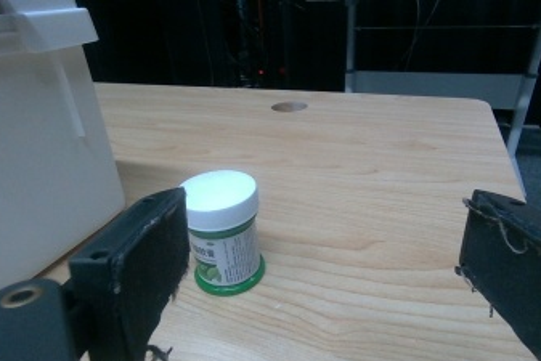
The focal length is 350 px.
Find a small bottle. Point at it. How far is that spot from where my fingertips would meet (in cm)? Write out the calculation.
Where the fingertips would meet: at (317, 212), depth ≈ 11.2 cm
Small bottle: at (223, 202), depth ≈ 16.3 cm
Forward = object depth − fingertip depth = 16.3 − 11.2 = 5.1 cm
Right of the fingertips ≈ -4.0 cm
Down from the fingertips ≈ -0.2 cm
Total distance = √(forward² + right² + down²) = √(5.1² + (-4.0)² + (-0.2)²) = 6.5 cm
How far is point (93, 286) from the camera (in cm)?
6.1
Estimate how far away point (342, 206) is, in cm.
25.3
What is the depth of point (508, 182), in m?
0.275
